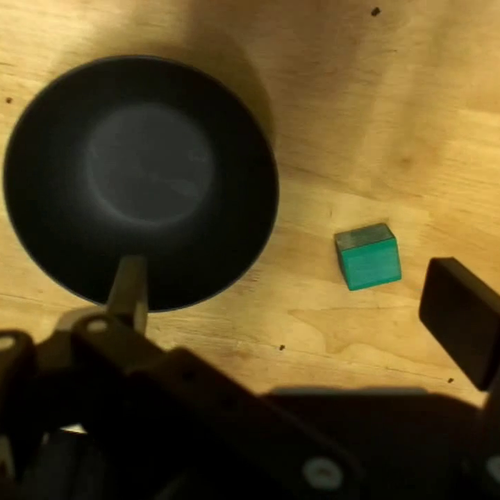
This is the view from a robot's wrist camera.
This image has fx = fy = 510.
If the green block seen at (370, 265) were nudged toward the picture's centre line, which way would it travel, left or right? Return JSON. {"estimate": "left"}
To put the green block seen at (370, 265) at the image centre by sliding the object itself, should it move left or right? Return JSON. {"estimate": "left"}
